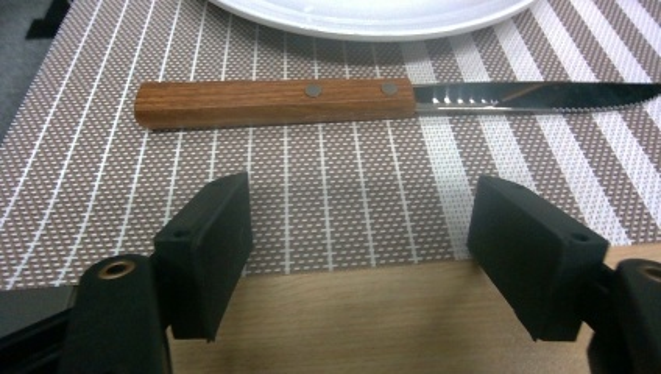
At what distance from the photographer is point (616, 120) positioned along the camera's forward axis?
0.422 feet

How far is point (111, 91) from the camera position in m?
0.134

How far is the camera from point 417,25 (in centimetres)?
13.0

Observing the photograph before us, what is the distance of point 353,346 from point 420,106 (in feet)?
0.282

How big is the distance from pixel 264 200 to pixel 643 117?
0.147 metres

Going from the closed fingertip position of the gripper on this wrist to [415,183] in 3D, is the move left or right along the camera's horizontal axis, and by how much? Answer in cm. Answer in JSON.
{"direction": "right", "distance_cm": 1.9}

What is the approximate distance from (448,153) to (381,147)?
0.079ft

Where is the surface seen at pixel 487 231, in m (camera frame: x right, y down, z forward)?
(0.039, 0.011, 0.083)

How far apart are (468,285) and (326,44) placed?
0.113 m

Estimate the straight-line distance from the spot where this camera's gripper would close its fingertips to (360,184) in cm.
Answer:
0.7

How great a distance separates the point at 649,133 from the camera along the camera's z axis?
126mm

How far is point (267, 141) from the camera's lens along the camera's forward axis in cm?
12.2

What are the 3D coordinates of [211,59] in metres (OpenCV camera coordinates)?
(-0.050, -0.054, 0.143)

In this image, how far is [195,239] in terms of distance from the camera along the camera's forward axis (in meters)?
0.062

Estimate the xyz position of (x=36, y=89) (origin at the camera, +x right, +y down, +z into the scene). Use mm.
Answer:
(-117, -39, 134)

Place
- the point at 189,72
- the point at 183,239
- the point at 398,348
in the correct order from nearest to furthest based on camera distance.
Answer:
the point at 183,239, the point at 398,348, the point at 189,72

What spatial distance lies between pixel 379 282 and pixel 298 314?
0.025m

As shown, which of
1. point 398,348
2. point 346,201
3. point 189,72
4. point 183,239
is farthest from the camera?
point 189,72

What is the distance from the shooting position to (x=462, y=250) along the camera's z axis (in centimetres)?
10.3

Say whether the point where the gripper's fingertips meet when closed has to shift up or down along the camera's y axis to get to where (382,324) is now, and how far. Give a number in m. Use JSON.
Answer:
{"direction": "down", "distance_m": 0.031}

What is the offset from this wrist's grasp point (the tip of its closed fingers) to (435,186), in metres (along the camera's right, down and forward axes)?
(0.025, -0.007, 0.001)

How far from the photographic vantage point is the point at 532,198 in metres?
0.075

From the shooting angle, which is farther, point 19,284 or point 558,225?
point 19,284

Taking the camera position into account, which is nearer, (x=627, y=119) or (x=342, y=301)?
(x=342, y=301)

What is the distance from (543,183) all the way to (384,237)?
60 millimetres

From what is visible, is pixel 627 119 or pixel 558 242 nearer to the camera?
pixel 558 242

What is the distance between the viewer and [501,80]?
0.455 feet
